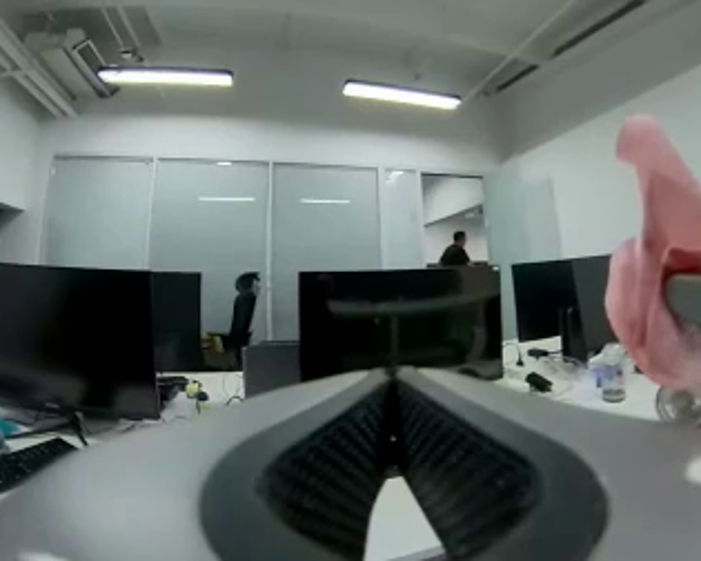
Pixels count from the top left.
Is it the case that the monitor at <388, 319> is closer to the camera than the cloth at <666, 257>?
no
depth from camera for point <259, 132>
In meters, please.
3.22 m
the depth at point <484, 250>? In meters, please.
4.01 m
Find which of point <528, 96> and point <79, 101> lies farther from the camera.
point <528, 96>
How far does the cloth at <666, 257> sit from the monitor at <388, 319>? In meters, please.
0.78 m
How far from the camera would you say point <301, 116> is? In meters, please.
3.31 m
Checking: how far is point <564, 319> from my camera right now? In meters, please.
1.27 m
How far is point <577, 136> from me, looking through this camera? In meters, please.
2.67 m
